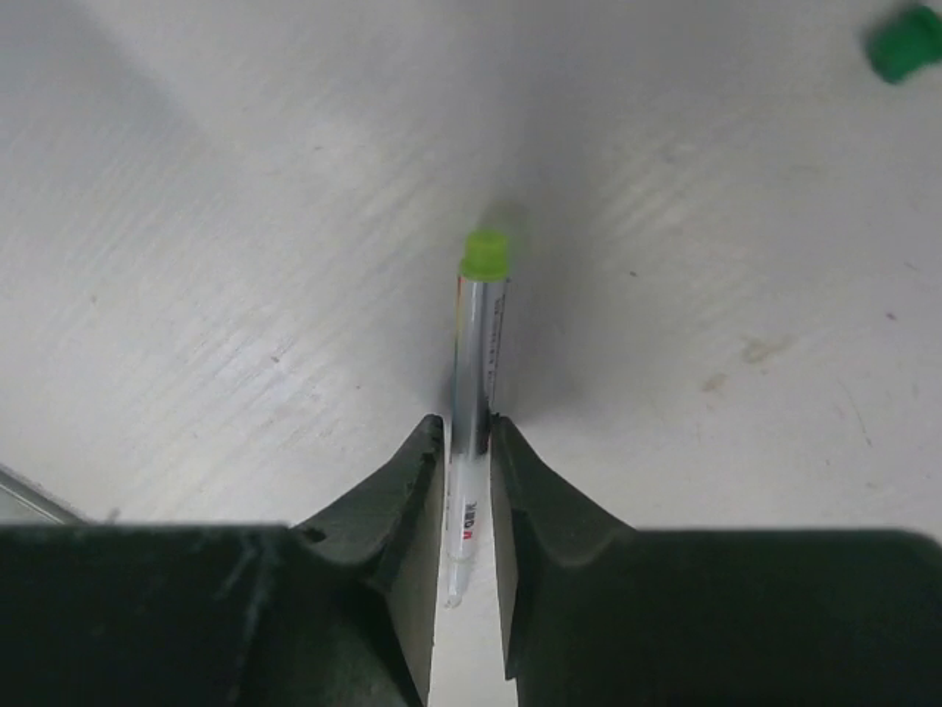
- If a strip of tape covers one side edge of the picture far enough to hide the dark green-capped marker near (x=904, y=44) but not the lime green-capped marker near (x=486, y=264), which edge is it on: right or left?
- Right.
- To crop the lime green-capped marker near (x=486, y=264) out of this picture while leaving the dark green-capped marker near (x=904, y=44) in, which edge, right or left, should the crop come from?
- Left.
